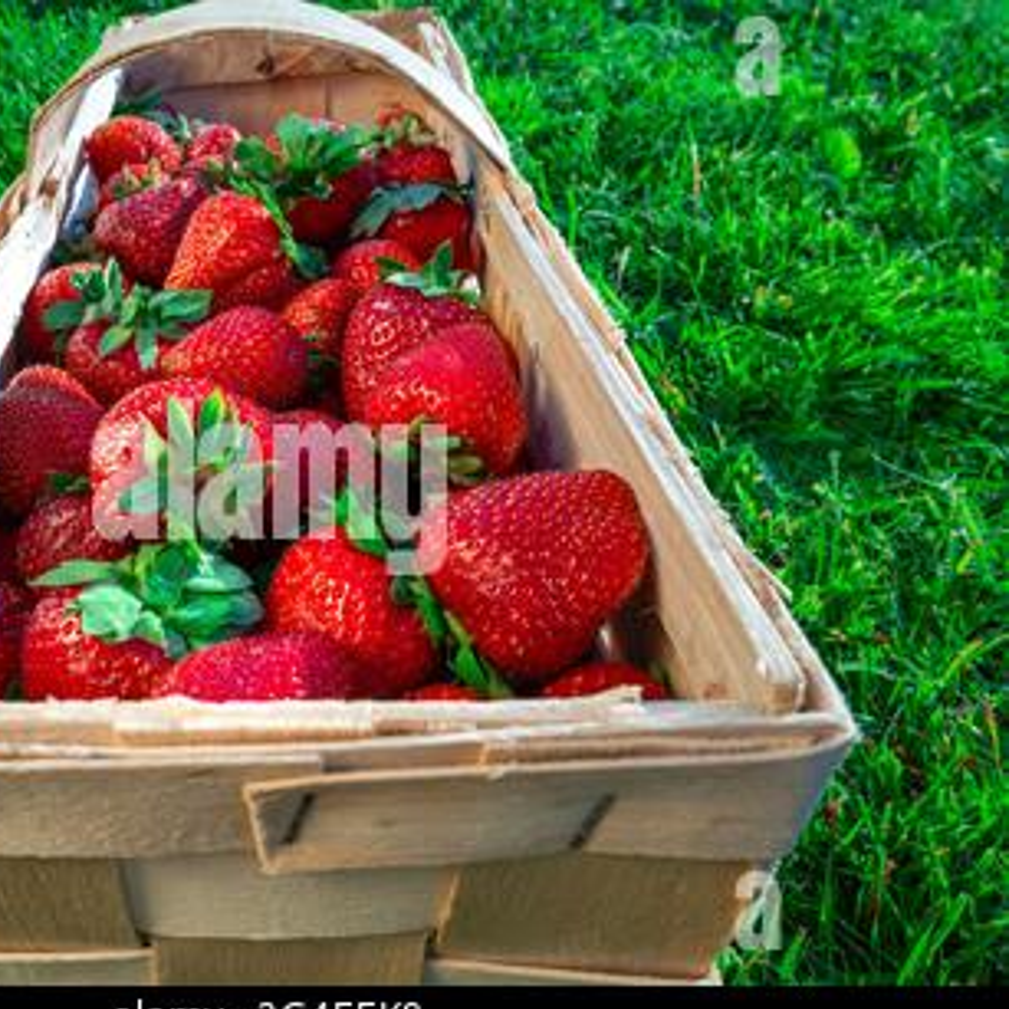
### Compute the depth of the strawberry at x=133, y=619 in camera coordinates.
39.2 cm.

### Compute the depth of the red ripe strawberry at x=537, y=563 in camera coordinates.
38.6 cm.

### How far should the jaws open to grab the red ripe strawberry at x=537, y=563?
3.7 cm.

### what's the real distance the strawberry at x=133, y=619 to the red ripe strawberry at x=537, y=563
7.1 cm.

